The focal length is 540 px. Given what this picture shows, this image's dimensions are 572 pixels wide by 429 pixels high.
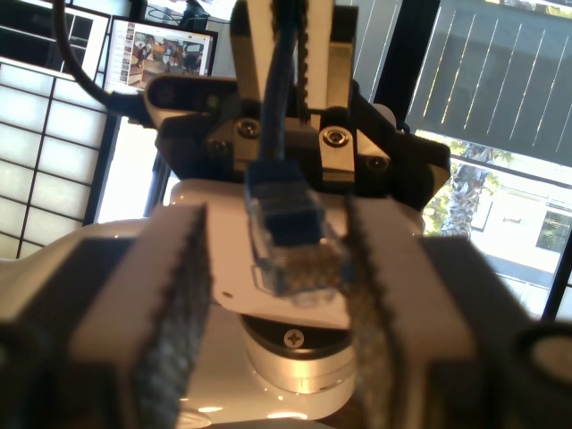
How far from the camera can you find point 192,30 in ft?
7.935

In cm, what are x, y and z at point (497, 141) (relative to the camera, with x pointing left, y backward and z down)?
(-116.7, -299.5, -41.6)

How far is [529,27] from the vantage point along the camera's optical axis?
2.880m

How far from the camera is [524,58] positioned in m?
2.905

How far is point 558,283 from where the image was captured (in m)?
2.265

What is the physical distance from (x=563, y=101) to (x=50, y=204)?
2.898m

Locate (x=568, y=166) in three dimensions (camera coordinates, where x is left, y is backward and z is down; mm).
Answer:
(-1514, -2918, -272)

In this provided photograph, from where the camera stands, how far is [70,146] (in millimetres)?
3119

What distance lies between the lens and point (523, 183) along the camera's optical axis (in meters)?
2.986

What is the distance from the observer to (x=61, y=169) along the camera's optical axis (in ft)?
10.362

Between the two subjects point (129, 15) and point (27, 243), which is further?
point (27, 243)

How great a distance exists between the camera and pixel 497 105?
296.4cm

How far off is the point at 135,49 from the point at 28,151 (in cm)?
111.8

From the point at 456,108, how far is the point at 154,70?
1.633 m

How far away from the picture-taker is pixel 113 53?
2.555 meters

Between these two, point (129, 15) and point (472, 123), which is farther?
point (472, 123)

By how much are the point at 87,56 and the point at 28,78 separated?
734 millimetres

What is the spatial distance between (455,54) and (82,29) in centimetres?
192.1

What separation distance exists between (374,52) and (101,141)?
1566mm

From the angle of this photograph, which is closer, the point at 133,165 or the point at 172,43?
the point at 172,43

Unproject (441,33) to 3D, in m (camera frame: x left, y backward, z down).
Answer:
(-0.860, -2.999, -1.008)
